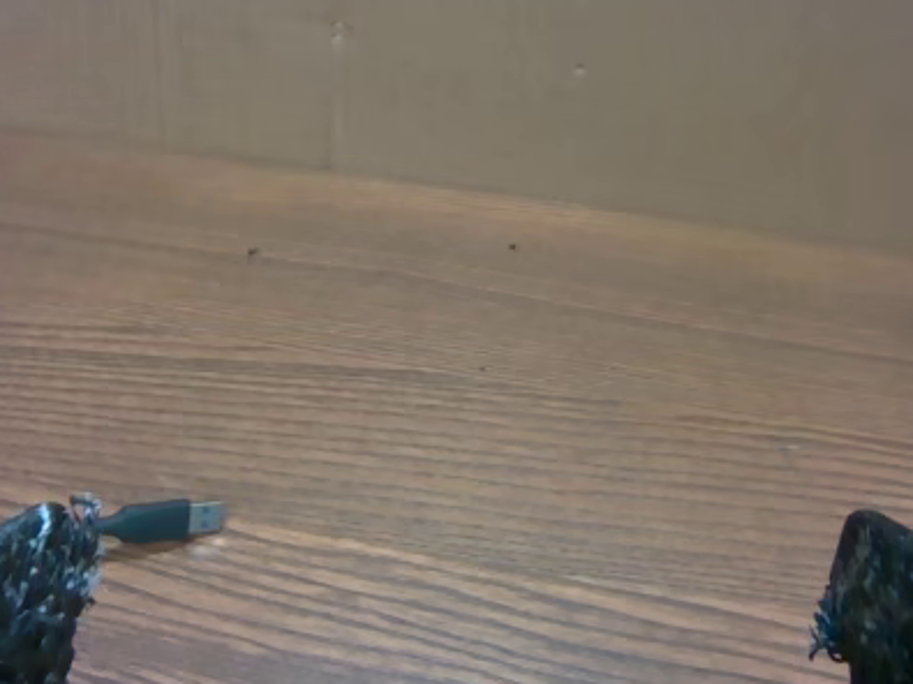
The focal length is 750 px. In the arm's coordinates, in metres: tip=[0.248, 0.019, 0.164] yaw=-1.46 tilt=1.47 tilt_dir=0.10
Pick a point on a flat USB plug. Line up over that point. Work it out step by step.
Flat USB plug: pixel (167, 521)
Spot straight below the gripper: below the picture
Gap right in the picture: about -0.107 m
Gap up in the picture: about 0.146 m
Picture right, in the arm's axes = (cos(yaw), sin(yaw)) = (cos(-1.46), sin(-1.46)) = (0.111, -0.994)
Picture up, in the arm's axes = (-sin(yaw), cos(yaw)) = (0.994, 0.111)
Move = gap right * picture right + gap up * picture up = -0.107 * (0.111, -0.994) + 0.146 * (0.994, 0.111) = (0.133, 0.123) m
Target = tip + move = (0.248, 0.019) + (0.133, 0.123) = (0.381, 0.142) m
Length of the move = sqrt(0.133^2 + 0.123^2) = 0.181 m
Lined up to begin with (within 0.02 m)? 0.181 >= 0.02, so no
